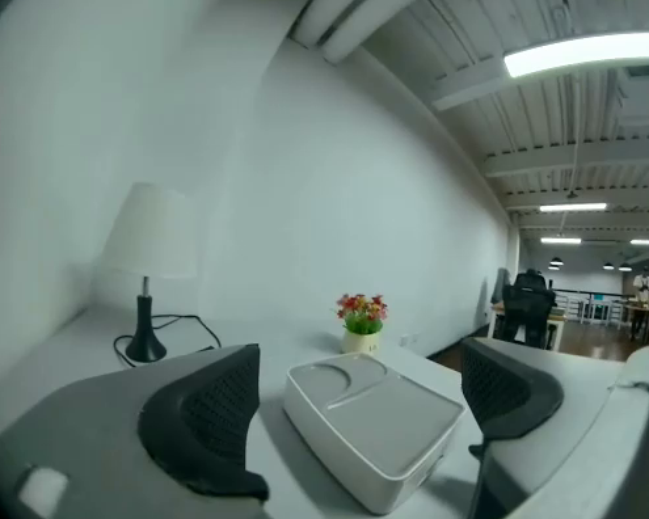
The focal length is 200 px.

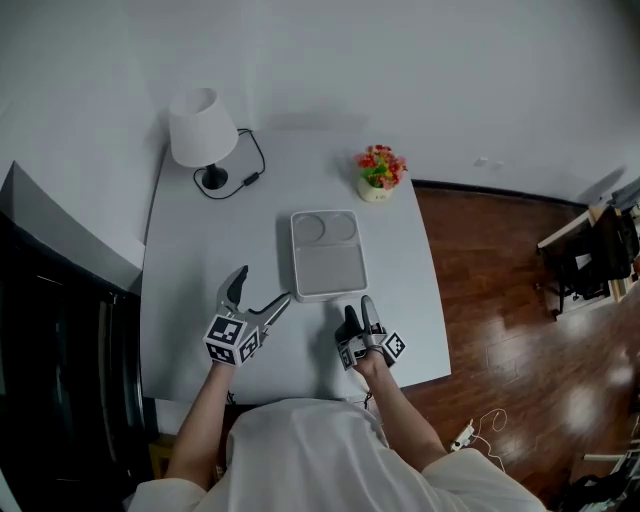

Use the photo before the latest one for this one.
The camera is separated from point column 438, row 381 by 44.0 centimetres.
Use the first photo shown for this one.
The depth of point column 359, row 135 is 117.1 centimetres.
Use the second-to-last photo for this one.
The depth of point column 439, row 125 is 156.4 centimetres.
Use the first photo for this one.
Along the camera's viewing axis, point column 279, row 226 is 99.6 centimetres out.
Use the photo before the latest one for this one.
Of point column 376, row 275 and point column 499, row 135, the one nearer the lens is point column 376, row 275.
